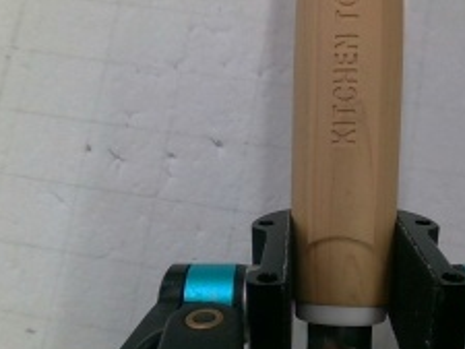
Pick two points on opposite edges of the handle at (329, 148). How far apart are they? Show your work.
Real size ~ 2.0 cm
Opposite edges: (291, 148), (397, 150)
Size in the image = sqrt((397 - 291)**2 + (150 - 148)**2) = 106 px
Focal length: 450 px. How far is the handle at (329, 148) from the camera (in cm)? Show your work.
Distance = focal length * real size / size in the image = 450 * 2.0 / 106 = 8.5 cm
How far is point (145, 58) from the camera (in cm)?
13.7
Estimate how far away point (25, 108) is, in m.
0.135
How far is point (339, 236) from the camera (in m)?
0.079
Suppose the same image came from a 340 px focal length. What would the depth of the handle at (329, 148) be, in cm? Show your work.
Distance = focal length * real size / size in the image = 340 * 2.0 / 106 = 6.4 cm
